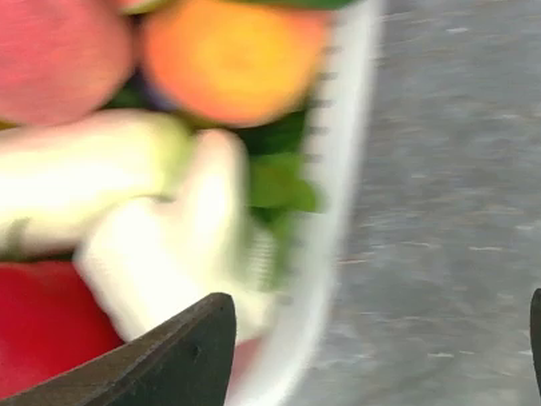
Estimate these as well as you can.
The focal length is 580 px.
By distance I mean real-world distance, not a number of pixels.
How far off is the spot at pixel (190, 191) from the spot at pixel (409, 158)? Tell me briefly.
~191 mm
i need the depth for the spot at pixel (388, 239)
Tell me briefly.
Its depth is about 376 mm.
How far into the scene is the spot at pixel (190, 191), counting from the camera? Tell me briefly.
239 mm, roughly.
